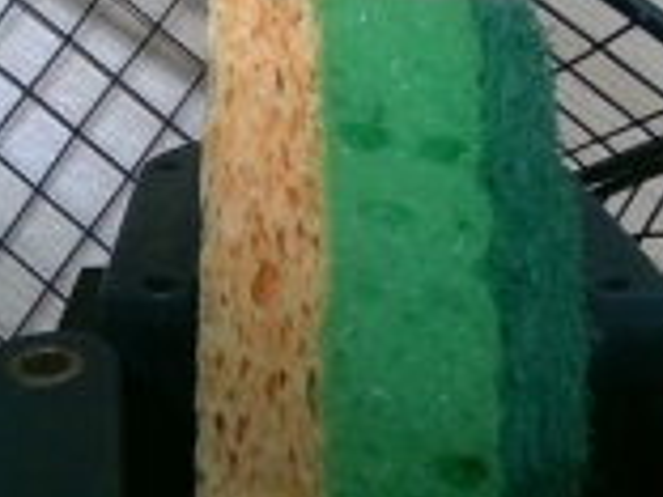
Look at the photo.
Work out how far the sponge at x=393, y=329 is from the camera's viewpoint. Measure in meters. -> 0.066
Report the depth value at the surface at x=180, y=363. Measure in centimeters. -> 7.7
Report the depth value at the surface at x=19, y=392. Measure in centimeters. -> 6.9
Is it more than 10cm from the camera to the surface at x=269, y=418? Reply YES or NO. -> NO
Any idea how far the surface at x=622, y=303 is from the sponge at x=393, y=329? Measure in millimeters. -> 22
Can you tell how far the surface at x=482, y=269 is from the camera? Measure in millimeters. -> 67
